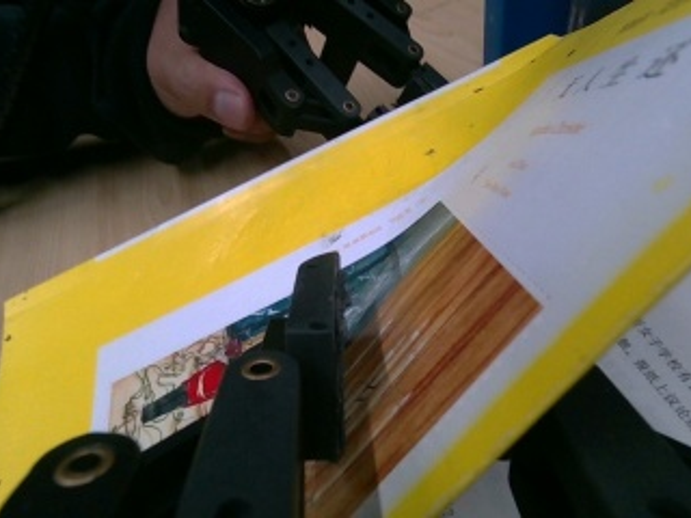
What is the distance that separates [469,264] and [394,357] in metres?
0.02

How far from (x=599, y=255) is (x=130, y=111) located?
0.812ft

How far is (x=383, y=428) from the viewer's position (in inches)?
3.07

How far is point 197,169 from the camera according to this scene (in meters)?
0.30

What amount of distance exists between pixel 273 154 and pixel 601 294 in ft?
0.83

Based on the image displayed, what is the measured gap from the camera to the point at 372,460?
75mm

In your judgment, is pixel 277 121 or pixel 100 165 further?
pixel 100 165

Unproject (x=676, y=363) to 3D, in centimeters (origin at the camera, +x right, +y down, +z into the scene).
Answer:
(12.0, 3.8, 16.9)

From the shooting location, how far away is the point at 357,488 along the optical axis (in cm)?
7.3

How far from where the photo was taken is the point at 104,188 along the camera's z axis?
303mm

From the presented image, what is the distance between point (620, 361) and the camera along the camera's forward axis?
6.81 inches

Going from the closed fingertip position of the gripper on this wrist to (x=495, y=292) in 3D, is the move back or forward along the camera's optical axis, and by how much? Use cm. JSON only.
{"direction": "back", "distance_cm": 3.2}

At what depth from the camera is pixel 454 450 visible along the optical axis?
0.07m

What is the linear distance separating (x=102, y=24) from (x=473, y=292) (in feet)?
0.81

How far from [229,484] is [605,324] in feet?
0.16

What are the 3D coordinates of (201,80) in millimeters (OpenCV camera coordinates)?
(-61, -76, 200)

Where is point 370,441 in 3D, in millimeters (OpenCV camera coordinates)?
(4, 30, 78)

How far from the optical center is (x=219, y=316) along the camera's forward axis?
16.0 centimetres

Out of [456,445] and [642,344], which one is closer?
[456,445]

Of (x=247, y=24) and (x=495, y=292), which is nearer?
(x=495, y=292)

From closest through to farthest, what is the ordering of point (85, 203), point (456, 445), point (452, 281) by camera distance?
point (456, 445), point (452, 281), point (85, 203)

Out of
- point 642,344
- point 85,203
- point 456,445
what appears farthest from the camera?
point 85,203

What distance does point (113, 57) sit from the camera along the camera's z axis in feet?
0.77

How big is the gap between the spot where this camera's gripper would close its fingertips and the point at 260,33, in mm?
127

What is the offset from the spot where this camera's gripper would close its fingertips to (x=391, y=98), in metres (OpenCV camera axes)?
(0.021, -0.112, 0.196)

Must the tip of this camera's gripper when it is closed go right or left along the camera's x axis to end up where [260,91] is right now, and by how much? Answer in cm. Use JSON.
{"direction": "left", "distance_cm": 4.5}

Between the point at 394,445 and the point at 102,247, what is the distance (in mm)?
247
